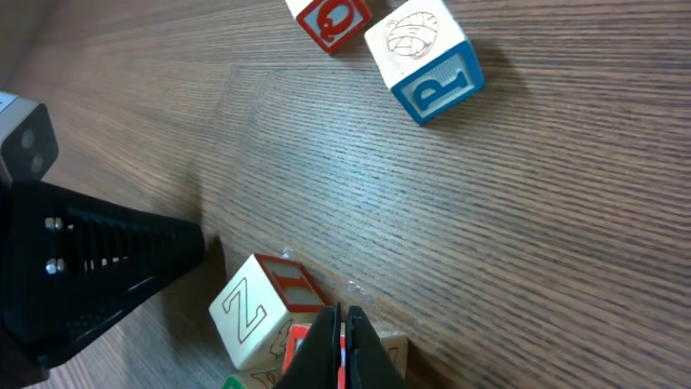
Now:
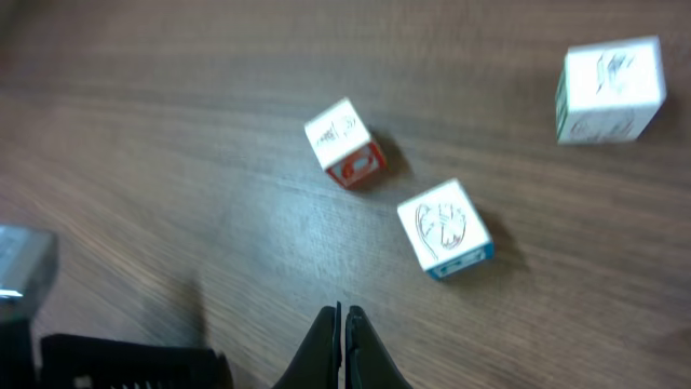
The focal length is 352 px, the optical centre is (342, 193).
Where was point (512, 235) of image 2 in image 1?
[509, 58]
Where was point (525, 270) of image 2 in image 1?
[522, 93]
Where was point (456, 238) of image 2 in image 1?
[426, 44]
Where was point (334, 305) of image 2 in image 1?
[313, 170]
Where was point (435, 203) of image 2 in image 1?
[405, 15]
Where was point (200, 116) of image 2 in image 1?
[200, 22]
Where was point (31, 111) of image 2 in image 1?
[70, 58]
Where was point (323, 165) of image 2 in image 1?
[295, 15]
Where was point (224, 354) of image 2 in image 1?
[212, 234]
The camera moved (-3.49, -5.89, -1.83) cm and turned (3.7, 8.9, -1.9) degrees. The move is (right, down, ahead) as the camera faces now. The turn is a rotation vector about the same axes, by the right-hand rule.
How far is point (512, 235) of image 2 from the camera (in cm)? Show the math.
Same point in image 1: (509, 58)
Lens distortion: small
Corrected for the turn = (509, 58) rotated by (-3.7, -8.9, 1.9) degrees = (447, 95)
Shift in y = 95 - 235 = -140 px
Pixels from centre = 95 - 193 = -98 px
Depth = (focal length × move down - pixels from centre × move ahead) / shift = (352 × (-5.89) - (-98) × (-1.83)) / (-140) = (-2073.28 - 179.34) / (-140) = -2252.62 / (-140) = 16.1 cm
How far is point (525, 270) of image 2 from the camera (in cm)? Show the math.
Same point in image 1: (522, 93)
Lens distortion: small
Corrected for the turn = (522, 93) rotated by (-3.7, -8.9, 1.9) degrees = (458, 127)
Shift in y = 127 - 270 = -143 px
Pixels from centre = 127 - 193 = -66 px
Depth = (focal length × move down - pixels from centre × move ahead) / shift = (352 × (-5.89) - (-66) × (-1.83)) / (-143) = (-2073.28 - 120.78) / (-143) = -2194.06 / (-143) = 15.3 cm
